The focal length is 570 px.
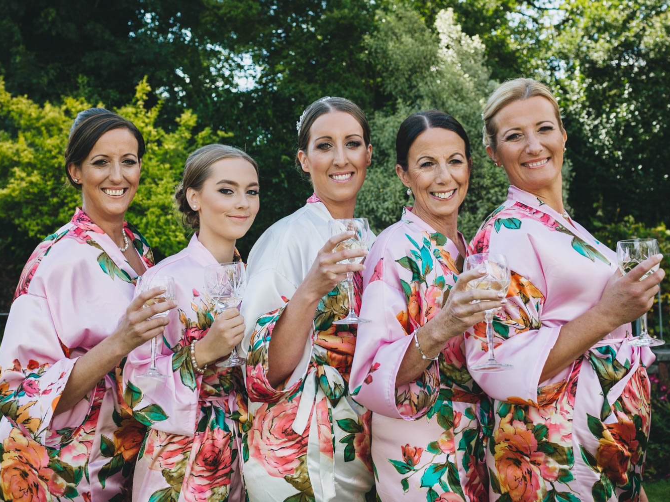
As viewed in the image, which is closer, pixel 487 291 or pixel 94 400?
pixel 487 291

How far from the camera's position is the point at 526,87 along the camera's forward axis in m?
2.99

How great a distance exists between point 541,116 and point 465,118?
9.71m

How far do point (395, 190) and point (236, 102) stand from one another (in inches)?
153

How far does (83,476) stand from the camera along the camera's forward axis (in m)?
2.88

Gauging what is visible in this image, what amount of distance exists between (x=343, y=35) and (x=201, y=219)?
15571 millimetres

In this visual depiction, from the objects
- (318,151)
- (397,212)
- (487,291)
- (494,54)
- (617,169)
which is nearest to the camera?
(487,291)

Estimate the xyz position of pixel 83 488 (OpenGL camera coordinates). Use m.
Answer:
(-1.27, -1.20, -2.88)

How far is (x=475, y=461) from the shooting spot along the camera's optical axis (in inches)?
107

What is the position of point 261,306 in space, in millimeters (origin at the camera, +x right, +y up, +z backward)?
(-356, -268, -2758)

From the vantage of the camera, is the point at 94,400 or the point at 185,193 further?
the point at 185,193

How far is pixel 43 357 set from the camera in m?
2.84

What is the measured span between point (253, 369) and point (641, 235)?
27.2ft

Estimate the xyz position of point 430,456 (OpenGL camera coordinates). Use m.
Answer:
(0.43, -0.92, -2.56)

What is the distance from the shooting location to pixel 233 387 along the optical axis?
293cm

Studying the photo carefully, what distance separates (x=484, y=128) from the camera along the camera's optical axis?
3.25 meters

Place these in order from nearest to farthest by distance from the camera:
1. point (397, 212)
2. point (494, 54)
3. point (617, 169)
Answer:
point (397, 212), point (617, 169), point (494, 54)

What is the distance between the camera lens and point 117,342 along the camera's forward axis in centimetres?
263

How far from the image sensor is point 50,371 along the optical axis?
9.13 feet

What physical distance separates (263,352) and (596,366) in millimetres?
1496

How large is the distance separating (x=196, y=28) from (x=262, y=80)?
6.17 m

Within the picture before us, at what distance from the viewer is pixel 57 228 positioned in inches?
408

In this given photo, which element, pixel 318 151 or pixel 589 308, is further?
pixel 318 151
